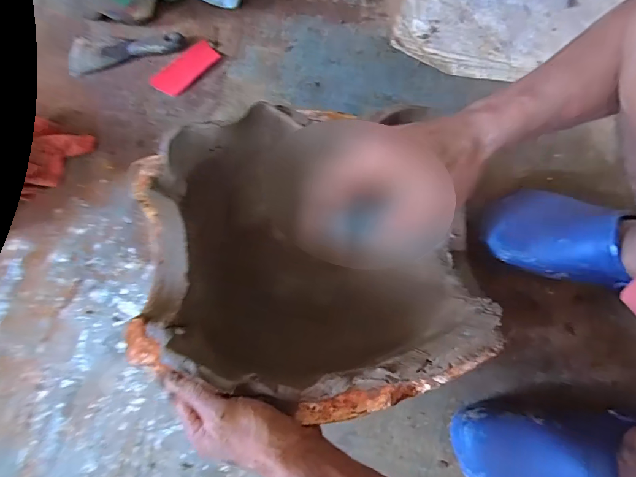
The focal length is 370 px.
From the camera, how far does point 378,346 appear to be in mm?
380

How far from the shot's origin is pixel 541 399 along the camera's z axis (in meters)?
0.45

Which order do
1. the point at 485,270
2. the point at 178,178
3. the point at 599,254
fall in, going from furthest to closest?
the point at 485,270
the point at 599,254
the point at 178,178

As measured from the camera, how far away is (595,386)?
45.1 cm

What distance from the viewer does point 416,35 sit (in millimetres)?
589

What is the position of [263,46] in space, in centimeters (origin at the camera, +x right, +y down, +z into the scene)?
(-8.7, -30.8, 59.7)

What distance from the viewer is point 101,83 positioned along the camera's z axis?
1.927 feet

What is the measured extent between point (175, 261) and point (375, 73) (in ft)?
1.33

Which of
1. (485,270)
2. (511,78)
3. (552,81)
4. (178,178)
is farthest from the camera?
(511,78)

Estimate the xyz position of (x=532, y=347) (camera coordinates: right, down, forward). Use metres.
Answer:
(0.265, 0.135, 0.461)

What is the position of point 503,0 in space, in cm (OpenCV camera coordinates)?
(30.0, -38.6, 60.5)

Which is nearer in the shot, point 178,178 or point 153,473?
point 178,178

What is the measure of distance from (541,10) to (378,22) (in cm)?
25.9

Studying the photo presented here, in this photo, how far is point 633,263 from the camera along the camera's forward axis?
1.290ft

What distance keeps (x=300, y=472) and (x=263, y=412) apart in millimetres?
51

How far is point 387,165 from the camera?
260 mm

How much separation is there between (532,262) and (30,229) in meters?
0.66

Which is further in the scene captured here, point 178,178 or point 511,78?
point 511,78

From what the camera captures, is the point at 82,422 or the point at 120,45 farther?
the point at 120,45

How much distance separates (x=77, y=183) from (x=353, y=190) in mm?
457

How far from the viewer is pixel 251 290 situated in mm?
390

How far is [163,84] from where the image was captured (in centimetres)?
57.4

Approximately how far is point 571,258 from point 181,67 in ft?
1.98
